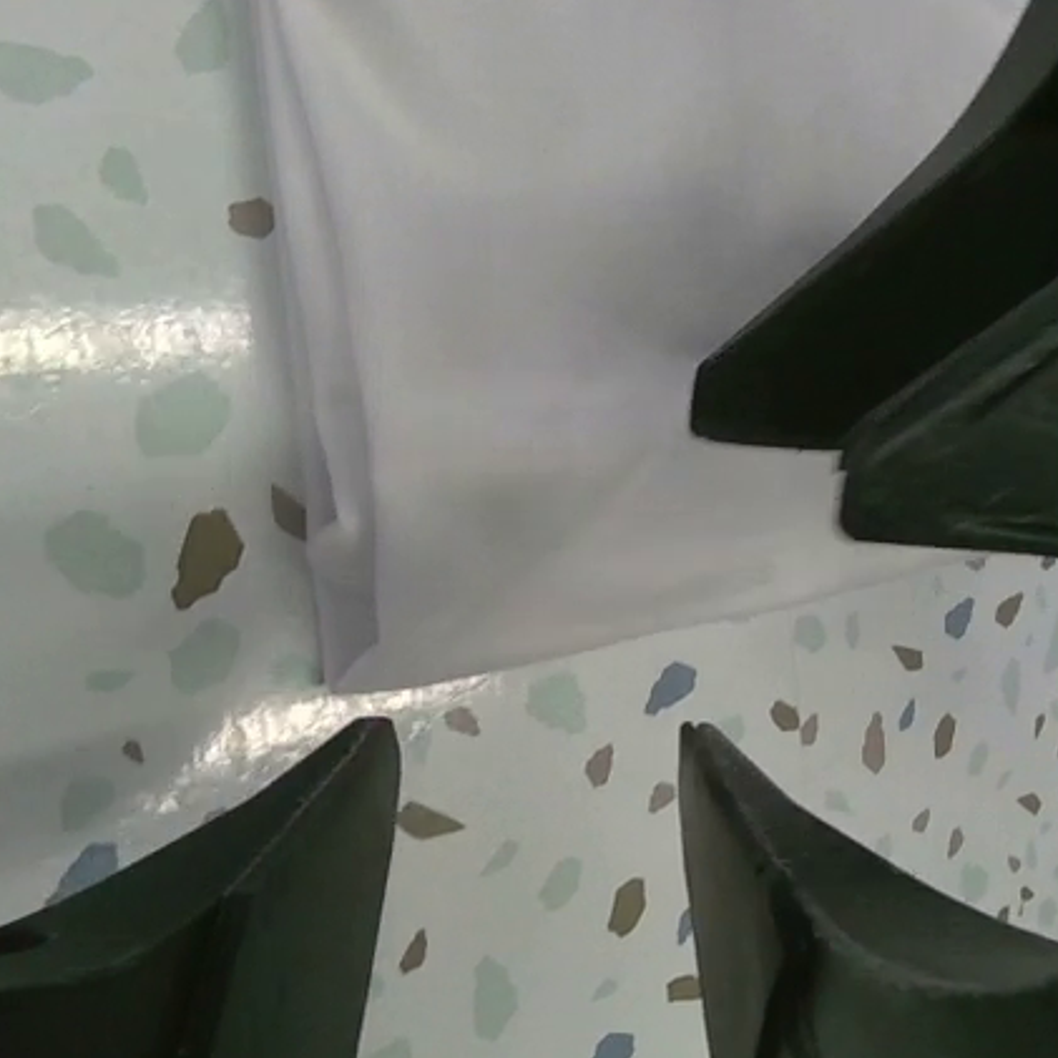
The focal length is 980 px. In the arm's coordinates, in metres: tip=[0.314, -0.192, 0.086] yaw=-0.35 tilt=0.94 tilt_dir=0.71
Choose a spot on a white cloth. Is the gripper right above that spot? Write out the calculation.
White cloth: at (554, 174)
Going straight down, the gripper lands at: (343, 672)
Gap right in the picture: about 0.052 m
Gap up in the picture: about 0.116 m
Picture right, in the arm's axes = (cos(yaw), sin(yaw)) = (cos(-0.35), sin(-0.35)) = (0.939, -0.343)
Picture up, in the arm's axes = (-sin(yaw), cos(yaw)) = (0.343, 0.939)
Move = gap right * picture right + gap up * picture up = 0.052 * (0.939, -0.343) + 0.116 * (0.343, 0.939) = (0.089, 0.091) m
Target = tip + move = (0.314, -0.192) + (0.089, 0.091) = (0.403, -0.101) m
Length of the move = sqrt(0.089^2 + 0.091^2) = 0.127 m
Lined up (within 0.02 m)? 0.127 >= 0.02, so no
